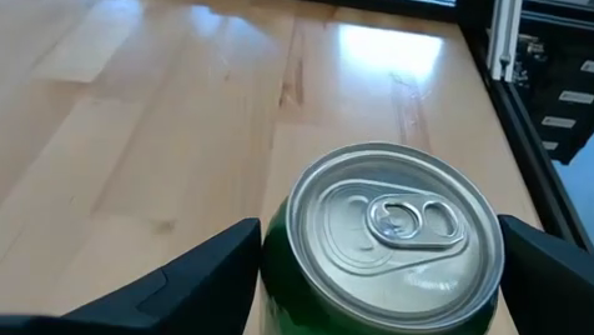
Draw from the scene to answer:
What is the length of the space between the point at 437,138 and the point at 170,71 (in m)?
0.21

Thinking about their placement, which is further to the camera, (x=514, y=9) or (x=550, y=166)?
(x=514, y=9)

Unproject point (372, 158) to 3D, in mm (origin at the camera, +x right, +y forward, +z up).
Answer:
(21, 108, 3)

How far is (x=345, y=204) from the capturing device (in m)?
0.10

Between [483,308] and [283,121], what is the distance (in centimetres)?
23.0

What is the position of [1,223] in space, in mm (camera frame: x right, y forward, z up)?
(-155, 226, -29)

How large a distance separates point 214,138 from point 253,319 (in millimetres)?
130

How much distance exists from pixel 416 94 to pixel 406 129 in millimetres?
50

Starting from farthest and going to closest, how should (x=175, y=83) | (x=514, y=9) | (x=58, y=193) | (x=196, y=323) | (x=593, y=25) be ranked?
(x=593, y=25) → (x=514, y=9) → (x=175, y=83) → (x=58, y=193) → (x=196, y=323)

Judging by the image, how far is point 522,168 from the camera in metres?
0.30

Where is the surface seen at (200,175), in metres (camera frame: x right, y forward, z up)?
(-0.059, 0.258, -0.005)

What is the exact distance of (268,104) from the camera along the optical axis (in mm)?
311

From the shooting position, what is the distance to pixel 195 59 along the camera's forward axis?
34.1 centimetres

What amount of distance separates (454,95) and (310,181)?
0.29 metres

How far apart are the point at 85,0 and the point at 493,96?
0.39 meters

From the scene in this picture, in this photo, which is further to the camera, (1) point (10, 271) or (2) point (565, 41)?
(2) point (565, 41)

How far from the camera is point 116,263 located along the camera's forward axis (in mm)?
215

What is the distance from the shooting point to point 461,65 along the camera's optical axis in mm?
380

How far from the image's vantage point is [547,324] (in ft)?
0.25

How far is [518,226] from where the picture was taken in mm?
92

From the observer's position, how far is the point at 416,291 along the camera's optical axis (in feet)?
0.28

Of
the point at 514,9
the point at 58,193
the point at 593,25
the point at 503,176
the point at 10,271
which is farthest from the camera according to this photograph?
the point at 593,25
